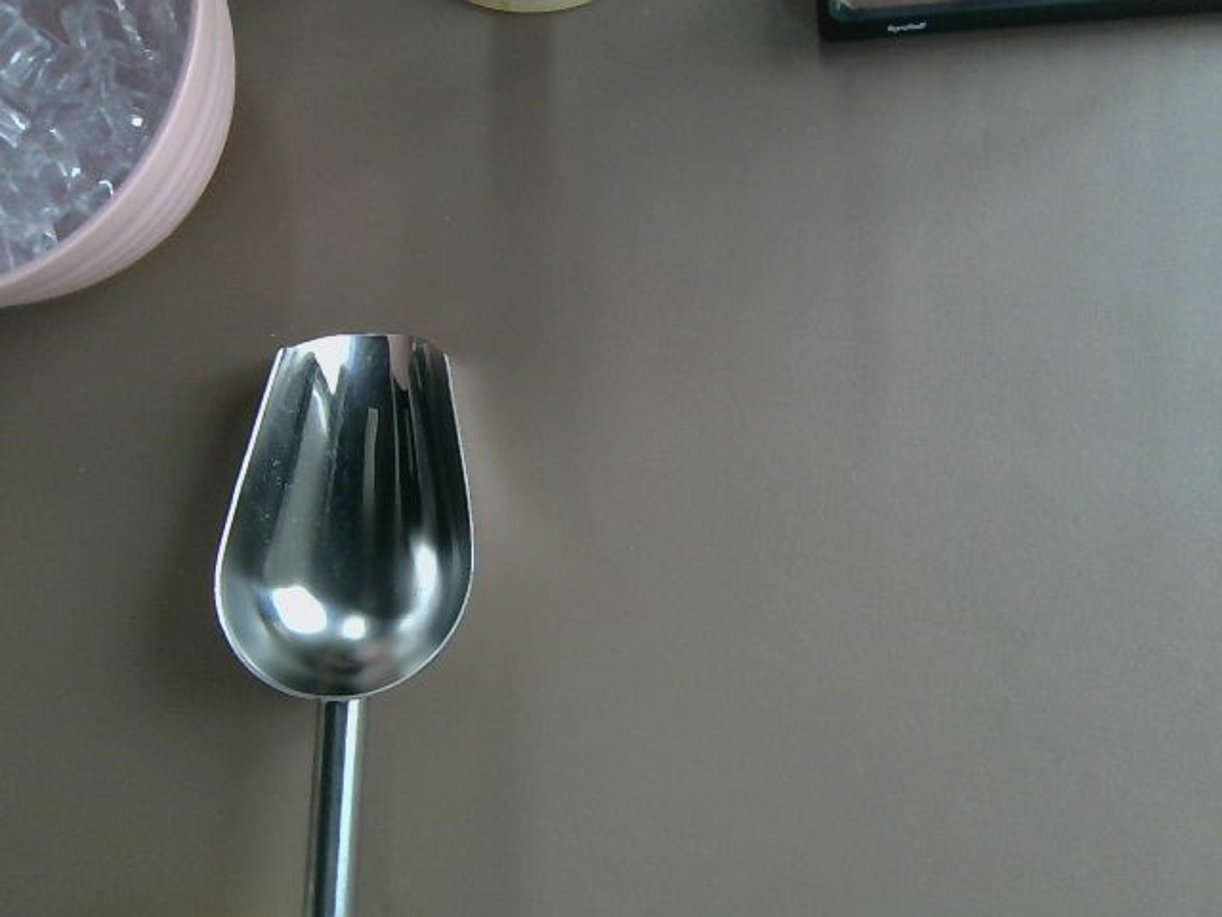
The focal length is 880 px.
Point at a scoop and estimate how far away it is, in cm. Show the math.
Position in the image: (346, 558)
Opposite edges: (216, 587), (439, 647)
Span in pixels = √((439 − 216)² + (647 − 587)²) = 231 px
Physical span ≈ 8.7 cm
Depth = focal length × physical span ÷ span in pixels = 880 × 8.7 ÷ 231 = 33.1 cm
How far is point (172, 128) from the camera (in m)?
0.289
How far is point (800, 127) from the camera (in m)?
0.373
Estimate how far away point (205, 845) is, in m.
0.366
